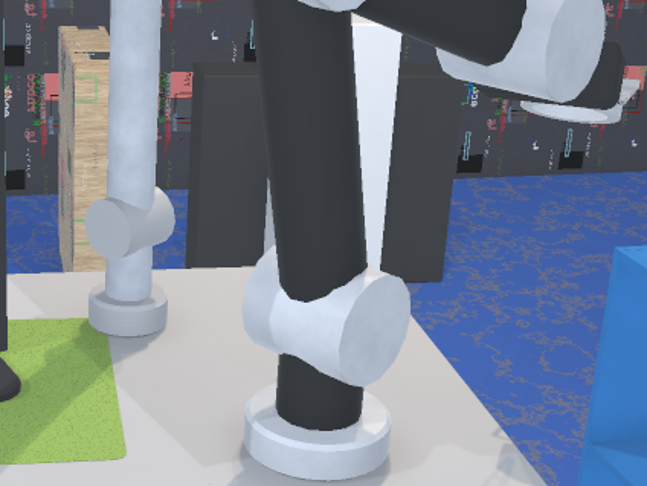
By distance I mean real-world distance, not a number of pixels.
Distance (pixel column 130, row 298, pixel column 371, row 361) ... 34 centimetres
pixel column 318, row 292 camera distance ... 101 centimetres
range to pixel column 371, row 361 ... 104 centimetres
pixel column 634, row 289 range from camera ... 187 centimetres
